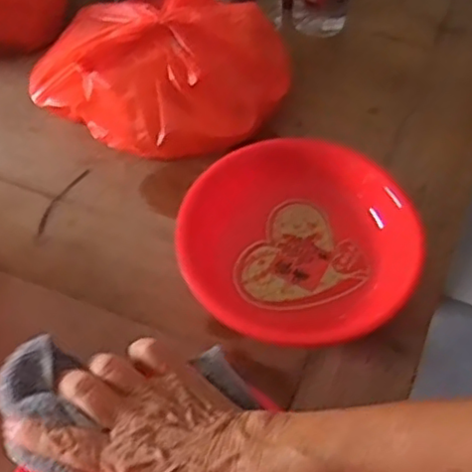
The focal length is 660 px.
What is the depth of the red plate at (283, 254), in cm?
52.8
